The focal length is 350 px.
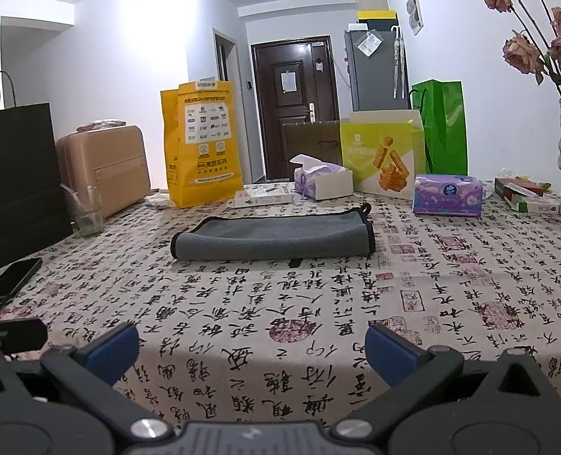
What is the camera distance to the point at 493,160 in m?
1.23

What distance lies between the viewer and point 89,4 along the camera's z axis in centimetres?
276.6

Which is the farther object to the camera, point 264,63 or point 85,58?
point 264,63

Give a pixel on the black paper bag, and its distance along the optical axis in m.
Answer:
(3,182), 0.539 m

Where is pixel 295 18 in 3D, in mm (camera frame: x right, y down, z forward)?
(266, -3072, 4446)

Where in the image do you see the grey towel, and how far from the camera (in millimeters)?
[274,241], 482 millimeters

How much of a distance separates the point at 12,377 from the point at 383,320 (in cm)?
31.1

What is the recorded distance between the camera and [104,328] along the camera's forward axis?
33.4 cm

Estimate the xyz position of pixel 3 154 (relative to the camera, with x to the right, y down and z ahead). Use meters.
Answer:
(-0.556, -0.157, 0.532)

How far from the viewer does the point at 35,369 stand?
68 millimetres

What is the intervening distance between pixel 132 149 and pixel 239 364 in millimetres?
827

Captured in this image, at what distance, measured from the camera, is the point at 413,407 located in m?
0.06

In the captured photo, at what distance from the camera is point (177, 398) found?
305 millimetres

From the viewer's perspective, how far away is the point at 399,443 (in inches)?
1.94

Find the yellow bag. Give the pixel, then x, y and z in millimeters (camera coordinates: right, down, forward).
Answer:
(202, 147), at (-184, -194, 808)

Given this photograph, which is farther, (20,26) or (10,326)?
(20,26)

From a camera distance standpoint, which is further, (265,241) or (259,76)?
(259,76)

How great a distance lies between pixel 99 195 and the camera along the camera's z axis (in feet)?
2.33

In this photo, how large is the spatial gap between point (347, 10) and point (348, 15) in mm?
91

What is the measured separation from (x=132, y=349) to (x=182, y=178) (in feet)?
2.45
